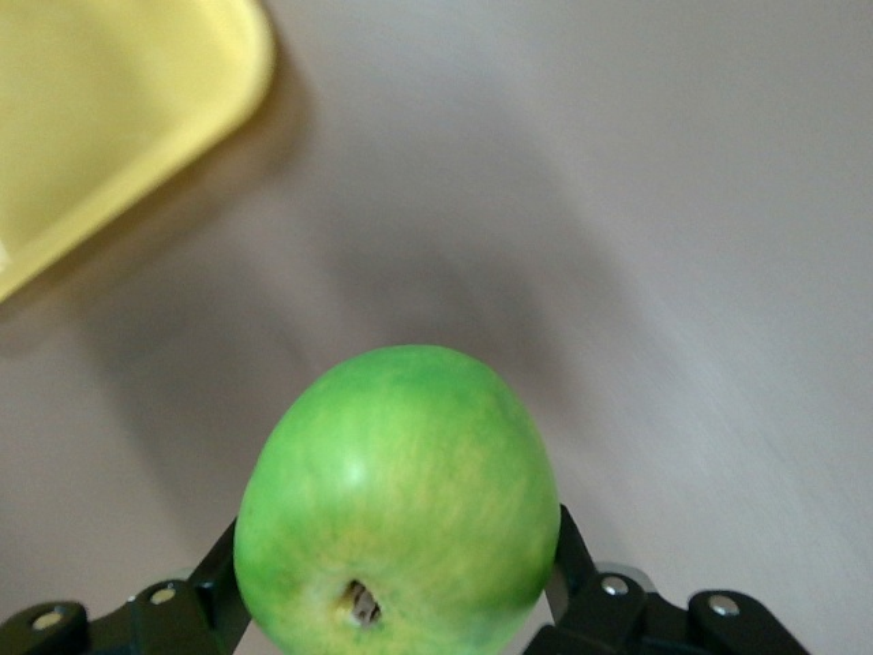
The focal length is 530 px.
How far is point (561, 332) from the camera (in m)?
0.235
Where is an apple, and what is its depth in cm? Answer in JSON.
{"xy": [398, 521], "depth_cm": 10.0}
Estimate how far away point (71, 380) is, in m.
0.307
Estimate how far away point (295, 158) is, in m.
0.265
